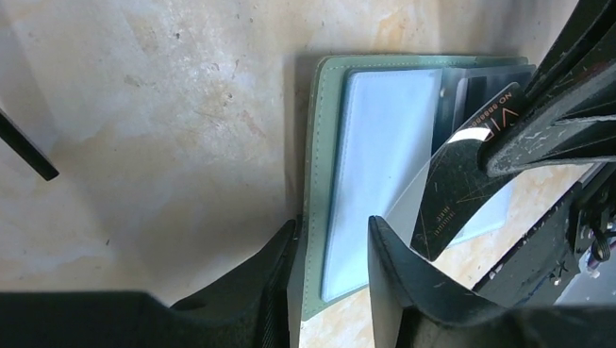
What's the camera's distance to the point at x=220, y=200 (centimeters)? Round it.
13 cm
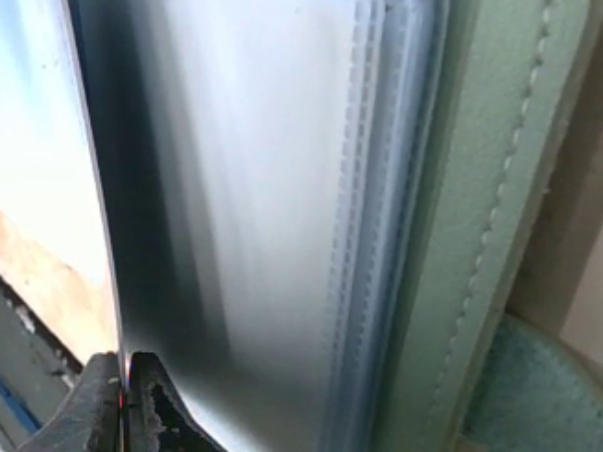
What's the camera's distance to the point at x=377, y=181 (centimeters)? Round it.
8 cm
